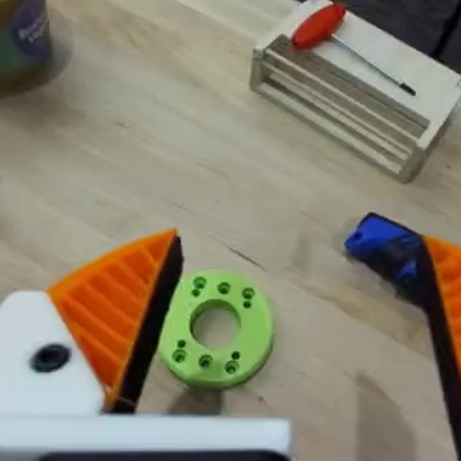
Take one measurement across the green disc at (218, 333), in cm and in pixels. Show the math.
Actual span ≈ 8.6 cm
Opposite edges: (204, 387), (234, 274)
Span in the image = √((234 − 204)² + (387 − 274)²) = 117 px
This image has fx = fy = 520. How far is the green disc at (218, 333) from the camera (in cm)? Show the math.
Distance = focal length × actual span ÷ span in the image = 520 × 8.6 ÷ 117 = 38.2 cm
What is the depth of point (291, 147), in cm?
49.4
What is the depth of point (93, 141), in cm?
46.4
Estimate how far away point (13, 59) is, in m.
0.443
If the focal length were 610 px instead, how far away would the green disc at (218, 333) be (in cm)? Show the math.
Distance = focal length × actual span ÷ span in the image = 610 × 8.6 ÷ 117 = 44.8 cm
